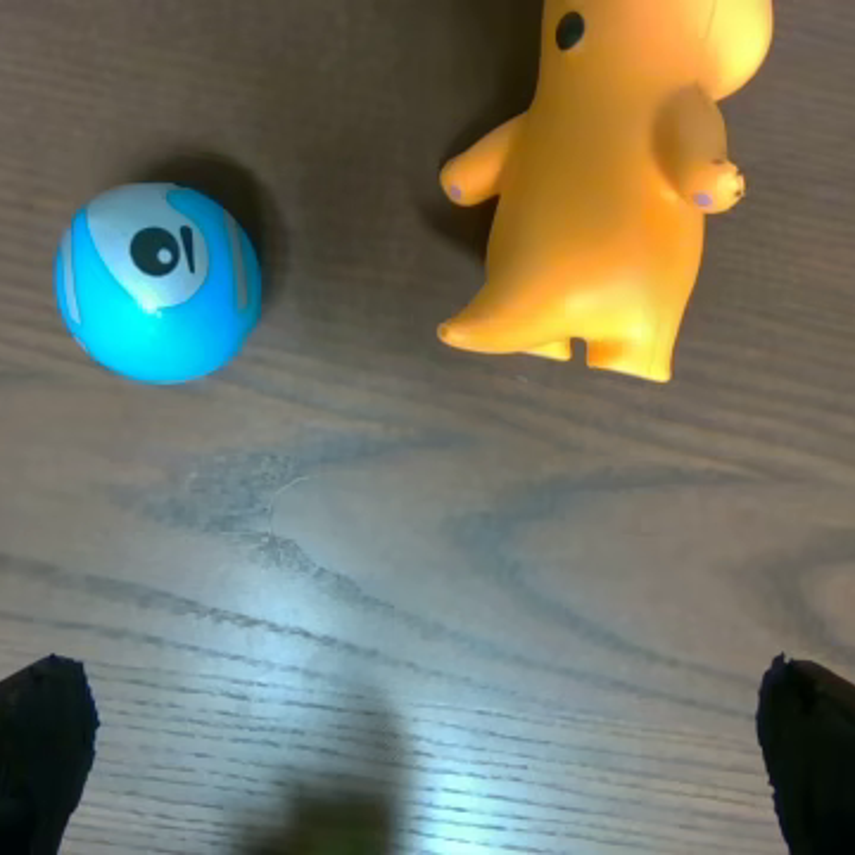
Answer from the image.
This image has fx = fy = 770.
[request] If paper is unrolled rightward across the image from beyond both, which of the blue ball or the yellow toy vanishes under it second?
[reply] the yellow toy
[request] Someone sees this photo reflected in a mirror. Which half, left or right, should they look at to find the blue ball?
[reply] right
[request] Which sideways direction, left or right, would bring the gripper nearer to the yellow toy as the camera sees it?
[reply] right
